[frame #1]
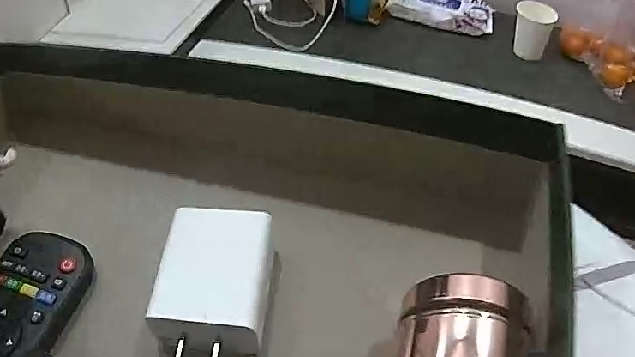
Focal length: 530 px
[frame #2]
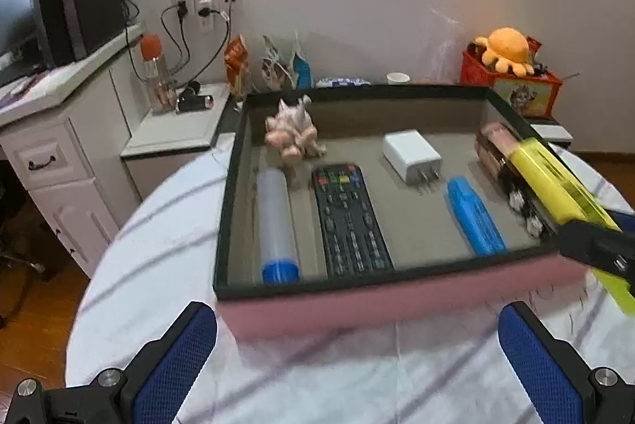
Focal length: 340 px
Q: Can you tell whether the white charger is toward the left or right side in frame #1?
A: Left.
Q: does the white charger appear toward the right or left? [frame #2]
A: Right.
